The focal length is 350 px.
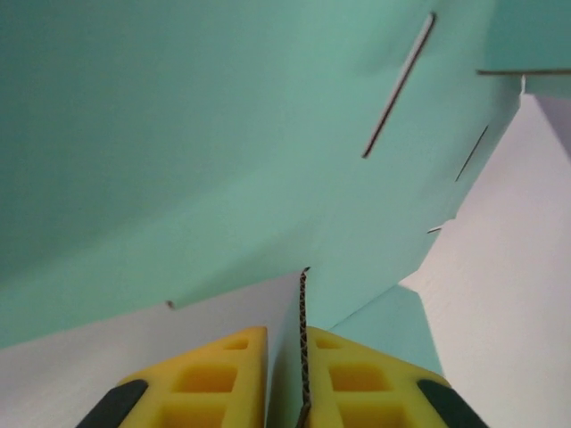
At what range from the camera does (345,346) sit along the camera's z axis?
0.08 meters

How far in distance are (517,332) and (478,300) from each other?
59 mm

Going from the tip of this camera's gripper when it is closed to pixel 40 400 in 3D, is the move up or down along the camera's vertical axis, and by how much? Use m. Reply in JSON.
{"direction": "down", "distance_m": 0.038}

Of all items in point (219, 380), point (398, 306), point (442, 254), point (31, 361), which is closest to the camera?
point (219, 380)

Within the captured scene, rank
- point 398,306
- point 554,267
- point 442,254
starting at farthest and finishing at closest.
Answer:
point 554,267 → point 442,254 → point 398,306

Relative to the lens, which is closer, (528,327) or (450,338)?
(450,338)

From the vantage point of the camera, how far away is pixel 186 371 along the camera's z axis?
0.07 meters

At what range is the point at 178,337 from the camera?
0.17 meters

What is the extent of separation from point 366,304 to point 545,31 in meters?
0.17

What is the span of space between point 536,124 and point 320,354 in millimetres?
580

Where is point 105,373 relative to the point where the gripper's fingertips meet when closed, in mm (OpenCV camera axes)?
(-77, 33, 55)

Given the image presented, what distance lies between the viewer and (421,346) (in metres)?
0.25

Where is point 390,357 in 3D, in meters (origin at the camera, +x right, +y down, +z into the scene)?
(0.023, 0.030, 0.073)

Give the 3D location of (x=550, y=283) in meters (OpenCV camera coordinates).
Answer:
(0.292, 0.075, 0.377)

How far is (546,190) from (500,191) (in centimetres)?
11.9

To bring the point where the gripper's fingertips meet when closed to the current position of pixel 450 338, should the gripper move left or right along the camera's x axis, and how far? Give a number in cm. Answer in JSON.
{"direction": "right", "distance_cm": 12.7}

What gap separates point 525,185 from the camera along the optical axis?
1.363ft

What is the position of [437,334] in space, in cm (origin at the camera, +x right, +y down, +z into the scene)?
(11.6, 9.0, 26.0)

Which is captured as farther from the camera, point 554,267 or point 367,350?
point 554,267

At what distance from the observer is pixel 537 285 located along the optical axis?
1.187 ft

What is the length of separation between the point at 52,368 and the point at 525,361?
35.9cm

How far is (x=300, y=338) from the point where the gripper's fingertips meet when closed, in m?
0.01

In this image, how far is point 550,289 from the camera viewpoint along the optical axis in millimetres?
374

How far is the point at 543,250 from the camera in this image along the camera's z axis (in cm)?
39.3

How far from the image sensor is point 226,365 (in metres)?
0.07

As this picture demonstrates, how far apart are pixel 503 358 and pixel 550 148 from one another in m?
0.36
